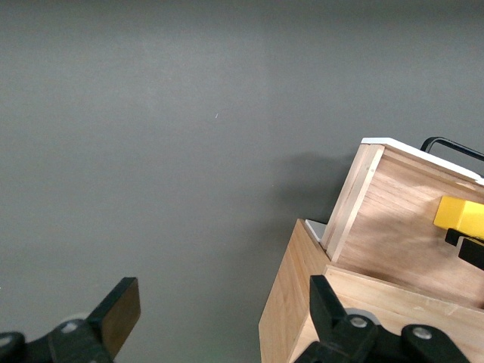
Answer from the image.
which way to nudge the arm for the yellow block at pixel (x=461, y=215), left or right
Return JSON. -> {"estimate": "right"}
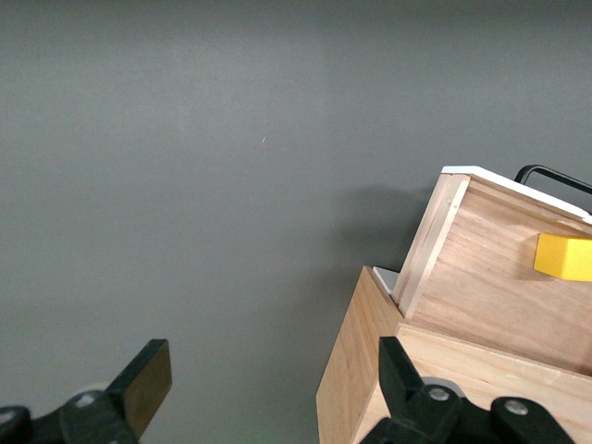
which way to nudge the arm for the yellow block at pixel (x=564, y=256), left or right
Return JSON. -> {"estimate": "right"}
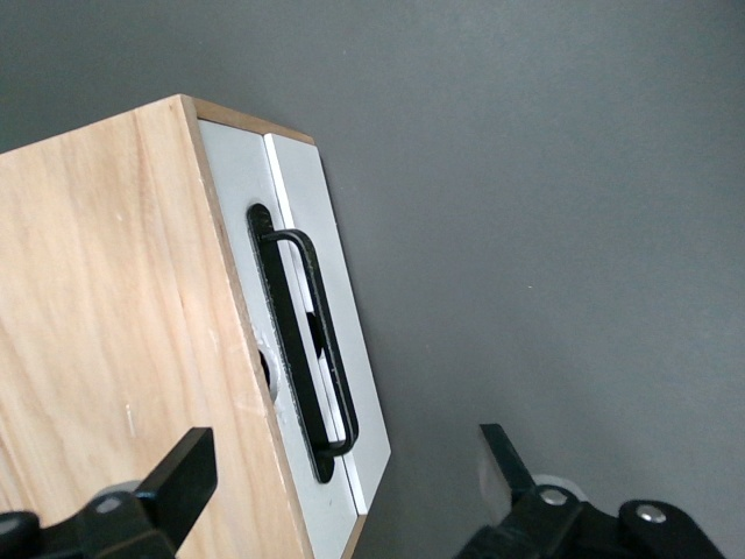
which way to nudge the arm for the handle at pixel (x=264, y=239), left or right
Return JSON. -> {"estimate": "left"}
